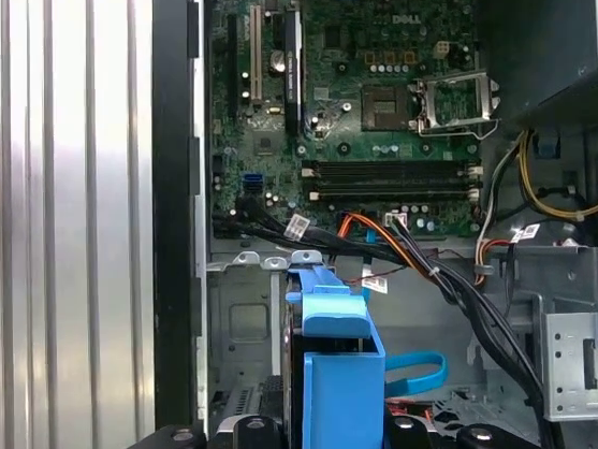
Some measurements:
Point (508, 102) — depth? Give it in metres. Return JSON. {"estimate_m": 0.354}
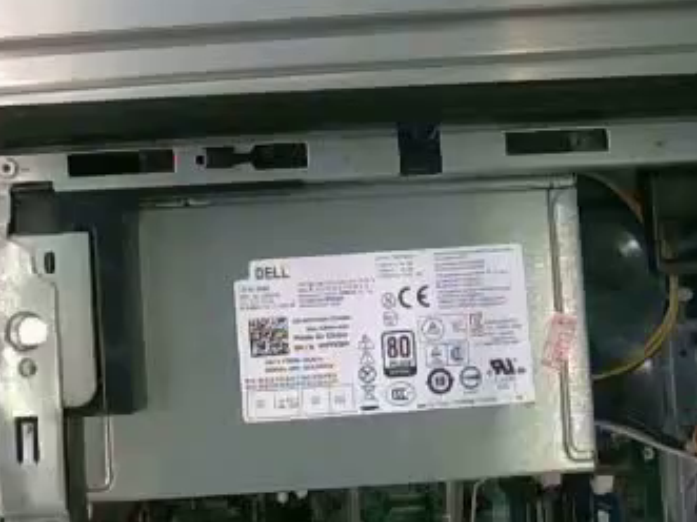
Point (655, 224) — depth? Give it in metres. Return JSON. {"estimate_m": 0.241}
